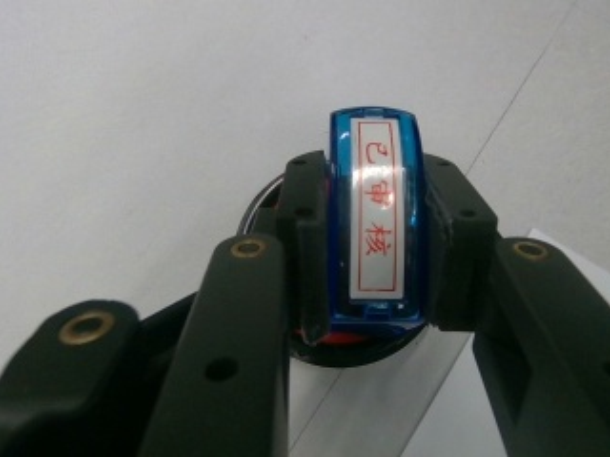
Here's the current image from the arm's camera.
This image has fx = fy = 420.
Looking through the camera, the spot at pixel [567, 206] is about 14.4 centimeters away.
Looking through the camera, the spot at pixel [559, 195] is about 14.5 centimeters away.
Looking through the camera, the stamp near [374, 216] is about 9.5 centimeters away.
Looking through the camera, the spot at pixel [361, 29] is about 17.3 centimeters away.
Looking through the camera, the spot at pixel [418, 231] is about 9.5 centimeters away.
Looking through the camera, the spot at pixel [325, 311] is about 9.3 centimeters away.
